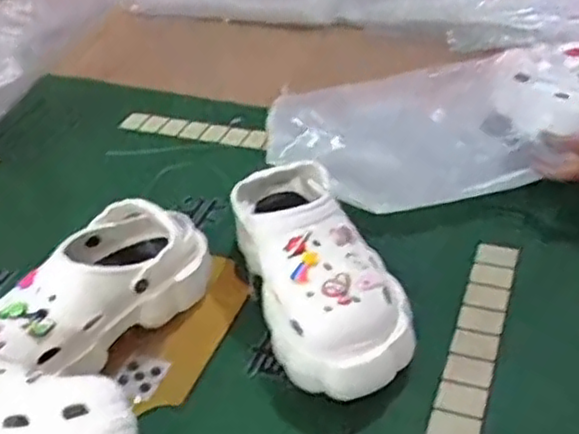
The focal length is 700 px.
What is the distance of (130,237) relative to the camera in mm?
661

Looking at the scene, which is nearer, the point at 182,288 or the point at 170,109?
the point at 182,288

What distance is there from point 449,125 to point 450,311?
0.834 ft

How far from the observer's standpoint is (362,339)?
56.6 centimetres

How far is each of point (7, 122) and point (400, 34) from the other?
580 mm

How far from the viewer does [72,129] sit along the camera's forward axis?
0.939 meters

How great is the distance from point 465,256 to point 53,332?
398 millimetres

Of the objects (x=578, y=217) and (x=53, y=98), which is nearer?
(x=578, y=217)

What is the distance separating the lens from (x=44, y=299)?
23.15 inches

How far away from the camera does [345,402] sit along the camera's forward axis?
1.860 feet

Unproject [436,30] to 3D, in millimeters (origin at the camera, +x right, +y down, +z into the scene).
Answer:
(220, -279, 1042)

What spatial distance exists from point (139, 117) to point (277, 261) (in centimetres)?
43.4

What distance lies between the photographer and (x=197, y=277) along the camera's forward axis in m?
0.661

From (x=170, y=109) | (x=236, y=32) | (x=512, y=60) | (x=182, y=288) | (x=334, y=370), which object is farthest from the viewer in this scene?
(x=236, y=32)

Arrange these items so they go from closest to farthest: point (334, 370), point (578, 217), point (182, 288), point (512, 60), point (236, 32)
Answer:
point (334, 370)
point (182, 288)
point (578, 217)
point (512, 60)
point (236, 32)

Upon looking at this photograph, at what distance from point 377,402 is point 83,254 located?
0.310 meters

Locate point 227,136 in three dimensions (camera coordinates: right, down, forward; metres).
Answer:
(-0.081, -0.105, 0.917)

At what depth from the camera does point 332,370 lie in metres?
0.563

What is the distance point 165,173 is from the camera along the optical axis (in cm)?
84.2

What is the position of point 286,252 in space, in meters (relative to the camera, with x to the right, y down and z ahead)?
(-0.003, 0.031, 0.613)

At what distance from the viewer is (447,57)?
1045 mm

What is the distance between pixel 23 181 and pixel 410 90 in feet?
1.609

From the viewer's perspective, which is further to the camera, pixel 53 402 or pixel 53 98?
pixel 53 98
